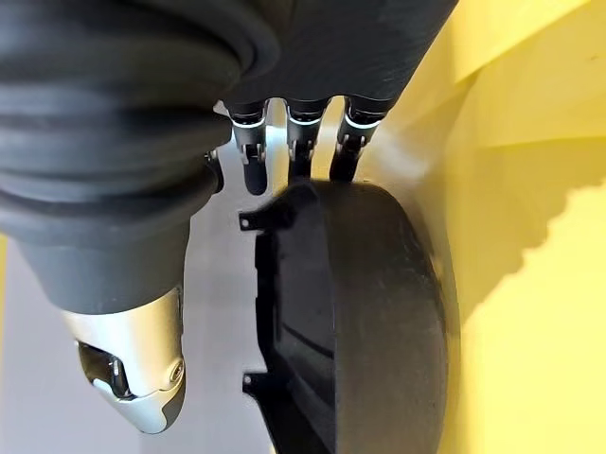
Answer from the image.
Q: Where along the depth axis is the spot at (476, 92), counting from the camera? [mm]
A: 115 mm
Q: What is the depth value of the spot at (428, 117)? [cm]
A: 14.0 cm
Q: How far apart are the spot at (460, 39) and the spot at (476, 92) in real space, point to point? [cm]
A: 2.6 cm
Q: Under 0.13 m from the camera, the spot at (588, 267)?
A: Yes
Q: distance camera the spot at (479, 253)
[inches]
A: 4.5 in
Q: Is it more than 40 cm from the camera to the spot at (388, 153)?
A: No
